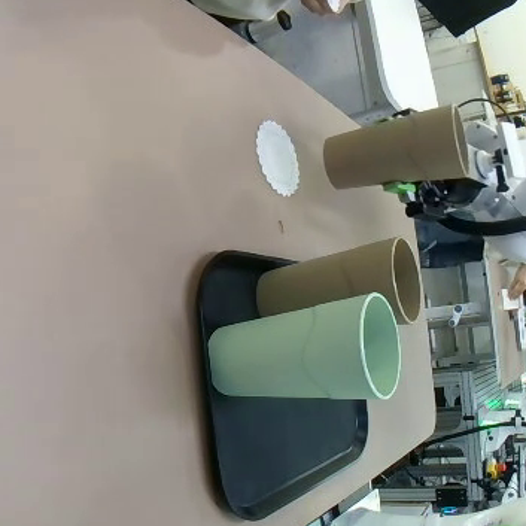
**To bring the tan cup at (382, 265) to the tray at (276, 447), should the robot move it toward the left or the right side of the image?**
Left

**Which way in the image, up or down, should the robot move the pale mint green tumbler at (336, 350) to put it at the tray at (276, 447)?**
Down

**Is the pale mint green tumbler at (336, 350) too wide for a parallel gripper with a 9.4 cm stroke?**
No

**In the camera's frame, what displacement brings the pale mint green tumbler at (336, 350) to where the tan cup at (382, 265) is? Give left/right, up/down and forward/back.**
4.3 cm to the right, 7.6 cm up, 7.8 cm forward

